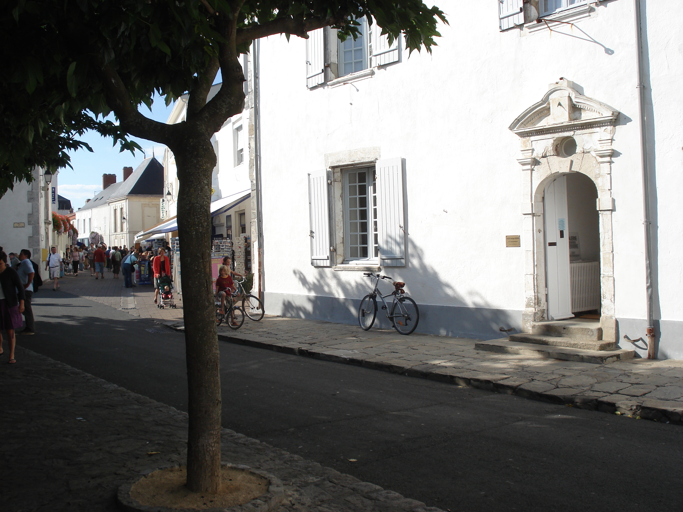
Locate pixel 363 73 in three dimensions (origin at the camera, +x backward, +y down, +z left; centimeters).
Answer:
(-1178, -354, -43)

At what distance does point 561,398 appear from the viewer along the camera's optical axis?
6328 mm

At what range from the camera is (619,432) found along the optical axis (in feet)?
17.5

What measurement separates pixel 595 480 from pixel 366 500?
1.61 meters

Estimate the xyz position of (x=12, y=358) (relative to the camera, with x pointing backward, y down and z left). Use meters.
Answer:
(-8.66, 1.46, 4.68)

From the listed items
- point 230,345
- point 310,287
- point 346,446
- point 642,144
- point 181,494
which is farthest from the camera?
point 310,287

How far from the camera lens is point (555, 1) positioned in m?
9.22

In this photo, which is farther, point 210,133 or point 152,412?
point 152,412

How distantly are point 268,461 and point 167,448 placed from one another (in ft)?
2.89

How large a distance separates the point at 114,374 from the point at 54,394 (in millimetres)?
1357

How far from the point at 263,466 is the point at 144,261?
22.4 meters

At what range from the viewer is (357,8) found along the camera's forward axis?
526cm

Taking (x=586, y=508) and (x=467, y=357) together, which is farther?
(x=467, y=357)

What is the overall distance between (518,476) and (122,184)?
58689 millimetres

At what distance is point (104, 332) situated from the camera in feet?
40.6

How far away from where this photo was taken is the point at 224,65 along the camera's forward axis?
396 centimetres

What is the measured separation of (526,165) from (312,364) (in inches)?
174

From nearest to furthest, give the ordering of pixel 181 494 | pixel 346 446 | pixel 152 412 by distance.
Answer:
pixel 181 494, pixel 346 446, pixel 152 412

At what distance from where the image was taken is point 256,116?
14.6m

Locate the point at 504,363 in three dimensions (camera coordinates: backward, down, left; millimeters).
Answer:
(-8094, 1427, -2172)

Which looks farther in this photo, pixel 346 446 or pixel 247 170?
pixel 247 170

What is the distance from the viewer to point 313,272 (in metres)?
13.2

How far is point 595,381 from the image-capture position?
6.86 m
